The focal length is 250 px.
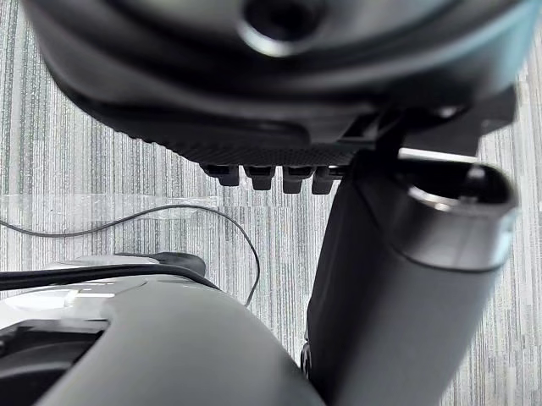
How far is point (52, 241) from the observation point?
1.740 ft

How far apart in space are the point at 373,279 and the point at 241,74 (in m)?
0.044

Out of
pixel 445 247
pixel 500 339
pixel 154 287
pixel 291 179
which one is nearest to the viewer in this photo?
pixel 445 247

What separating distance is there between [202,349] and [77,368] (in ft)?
0.097

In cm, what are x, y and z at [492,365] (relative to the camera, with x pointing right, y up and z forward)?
(71.6, -50.5, 85.5)

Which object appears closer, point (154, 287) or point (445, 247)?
point (445, 247)

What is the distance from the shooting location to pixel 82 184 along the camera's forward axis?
55.0 centimetres

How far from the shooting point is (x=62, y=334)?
0.345 feet

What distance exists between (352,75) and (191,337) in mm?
73

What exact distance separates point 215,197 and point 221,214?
0.144 ft

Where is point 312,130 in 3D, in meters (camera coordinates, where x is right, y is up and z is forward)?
(0.006, 0.018, 0.053)

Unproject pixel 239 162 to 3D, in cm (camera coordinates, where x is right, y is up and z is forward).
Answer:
(-1.4, 1.7, 8.0)

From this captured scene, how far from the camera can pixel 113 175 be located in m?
0.565

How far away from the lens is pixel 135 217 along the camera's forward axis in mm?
572

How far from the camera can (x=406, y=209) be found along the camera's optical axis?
0.041 m

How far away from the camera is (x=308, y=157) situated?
68mm

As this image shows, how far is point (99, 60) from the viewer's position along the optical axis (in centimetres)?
4.3

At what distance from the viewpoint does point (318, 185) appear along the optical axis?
12.4 cm

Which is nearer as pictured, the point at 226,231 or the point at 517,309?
the point at 226,231

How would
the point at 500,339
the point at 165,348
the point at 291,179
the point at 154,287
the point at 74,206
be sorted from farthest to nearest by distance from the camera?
1. the point at 500,339
2. the point at 74,206
3. the point at 291,179
4. the point at 154,287
5. the point at 165,348

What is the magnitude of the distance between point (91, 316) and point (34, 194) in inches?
24.19

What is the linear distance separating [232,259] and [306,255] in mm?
196

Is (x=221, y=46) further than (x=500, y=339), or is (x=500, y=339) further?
(x=500, y=339)
